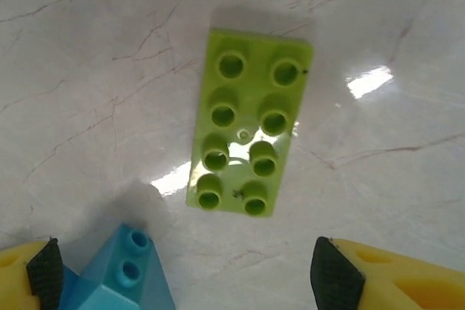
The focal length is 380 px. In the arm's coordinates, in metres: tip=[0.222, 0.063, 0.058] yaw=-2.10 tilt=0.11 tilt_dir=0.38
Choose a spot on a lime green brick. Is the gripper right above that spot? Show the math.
Lime green brick: pixel (251, 121)
Going straight down, the gripper lands at: (196, 167)
Error right in the picture ≈ 0.018 m
Error up in the picture ≈ 0.019 m
Picture right, in the arm's axes = (cos(yaw), sin(yaw)) = (cos(-2.10), sin(-2.10)) = (-0.505, -0.863)
Picture up, in the arm's axes = (-sin(yaw), cos(yaw)) = (0.863, -0.505)
Move = error right * picture right + error up * picture up = 0.018 * (-0.505, -0.863) + 0.019 * (0.863, -0.505) = (0.007, -0.025) m
Goal = tip + move = (0.222, 0.063) + (0.007, -0.025) = (0.229, 0.038) m
Length of the move = sqrt(0.007^2 + (-0.025)^2) = 0.026 m
Lined up (within 0.02 m)? 0.026 >= 0.02, so no
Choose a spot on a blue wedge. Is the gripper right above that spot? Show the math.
Blue wedge: pixel (111, 304)
Going straight down, the gripper lands at: (196, 167)
Error right in the picture ≈ -0.028 m
Error up in the picture ≈ -0.043 m
Picture right, in the arm's axes = (cos(yaw), sin(yaw)) = (cos(-2.10), sin(-2.10)) = (-0.505, -0.863)
Picture up, in the arm's axes = (-sin(yaw), cos(yaw)) = (0.863, -0.505)
Move = error right * picture right + error up * picture up = -0.028 * (-0.505, -0.863) + (-0.043) * (0.863, -0.505) = (-0.023, 0.046) m
Goal = tip + move = (0.222, 0.063) + (-0.023, 0.046) = (0.199, 0.109) m
Length of the move = sqrt((-0.023)^2 + 0.046^2) = 0.051 m
Lined up (within 0.02 m)? 0.051 >= 0.02, so no
